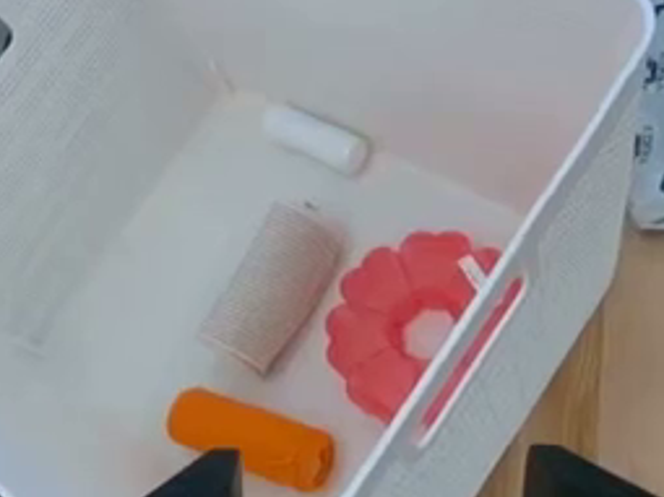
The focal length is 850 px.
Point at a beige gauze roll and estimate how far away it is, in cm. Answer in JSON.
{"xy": [287, 269], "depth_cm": 53.9}
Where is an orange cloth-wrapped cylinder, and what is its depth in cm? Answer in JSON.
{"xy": [287, 448], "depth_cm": 50.5}
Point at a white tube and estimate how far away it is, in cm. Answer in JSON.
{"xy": [298, 131], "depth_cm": 58.9}
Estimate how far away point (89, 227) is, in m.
0.608
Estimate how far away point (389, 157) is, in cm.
57.7
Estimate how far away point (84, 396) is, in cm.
59.1
